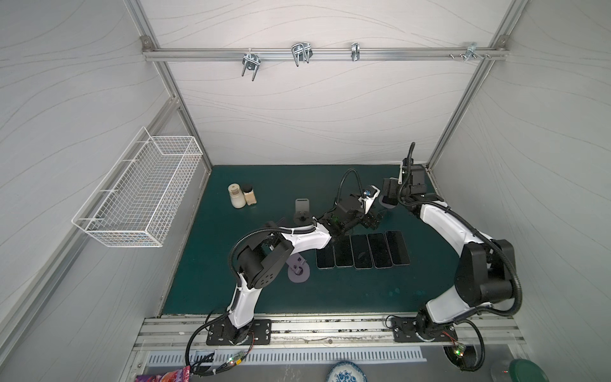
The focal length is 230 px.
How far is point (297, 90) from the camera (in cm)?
93.6
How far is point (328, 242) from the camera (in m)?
0.67
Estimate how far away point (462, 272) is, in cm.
48.9
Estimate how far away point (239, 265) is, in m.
0.54
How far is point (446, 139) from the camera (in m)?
1.12
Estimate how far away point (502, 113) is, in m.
0.83
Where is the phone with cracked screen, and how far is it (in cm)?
(378, 243), 95.3 cm
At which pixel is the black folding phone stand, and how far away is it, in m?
(341, 207), 0.685 m
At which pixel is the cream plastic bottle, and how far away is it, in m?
(238, 200), 1.053 m
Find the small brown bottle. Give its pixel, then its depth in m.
(248, 192), 1.016 m
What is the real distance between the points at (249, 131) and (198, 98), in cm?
24.4
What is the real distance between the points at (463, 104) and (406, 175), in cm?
55.2
